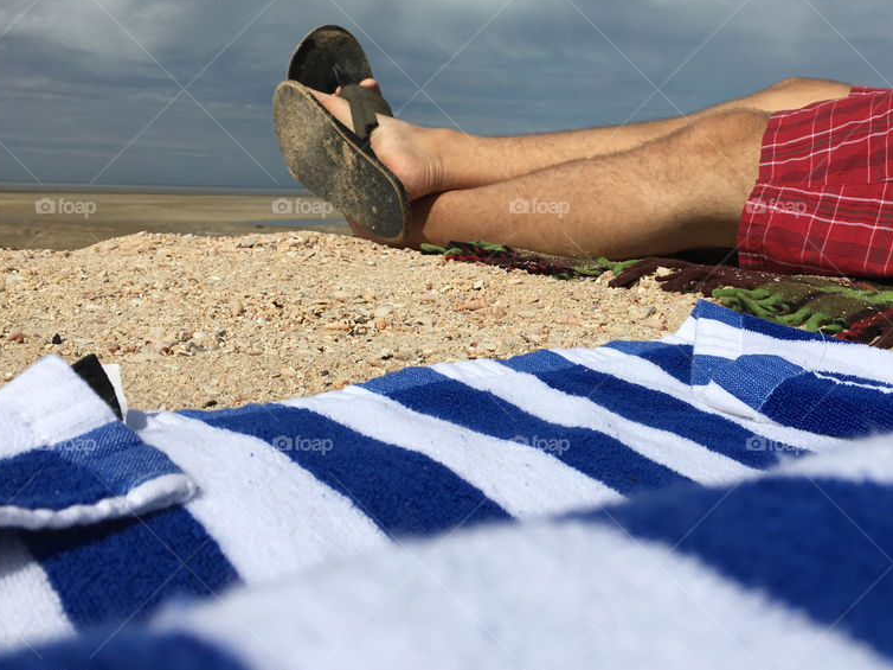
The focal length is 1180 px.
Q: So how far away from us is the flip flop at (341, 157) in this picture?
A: 1.5 m
